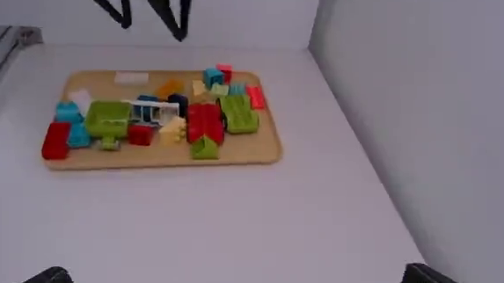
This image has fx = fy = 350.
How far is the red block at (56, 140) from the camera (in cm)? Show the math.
Physical size ≈ 3.3 cm
Edges: (44, 140), (66, 141)
Apparent size = √((66 - 44)² + (141 - 140)²) = 22 px
Distance = focal length × physical size / apparent size = 350 × 3.3 / 22 = 52.5 cm
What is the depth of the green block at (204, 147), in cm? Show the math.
Physical size ≈ 4.2 cm
Edges: (191, 147), (217, 147)
Apparent size = 217 - 191 = 26 px
Distance = focal length × physical size / apparent size = 350 × 4.2 / 26 = 56.5 cm
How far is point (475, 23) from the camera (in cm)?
40.9
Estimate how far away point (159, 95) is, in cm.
63.0
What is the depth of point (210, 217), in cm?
48.1
